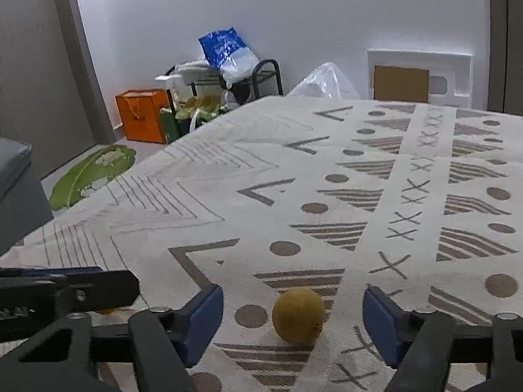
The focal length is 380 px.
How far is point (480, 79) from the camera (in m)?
1.394
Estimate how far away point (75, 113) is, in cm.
236.5
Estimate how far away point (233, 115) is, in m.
0.468
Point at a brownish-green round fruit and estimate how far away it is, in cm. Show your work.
Location: (299, 311)
Edge pixels: (272, 313), (325, 318)
Size in the image = sqrt((325 - 272)^2 + (318 - 313)^2) = 53 px
Actual size: about 2.5 cm
Distance = focal length * actual size / size in the image = 380 * 2.5 / 53 = 17.9 cm
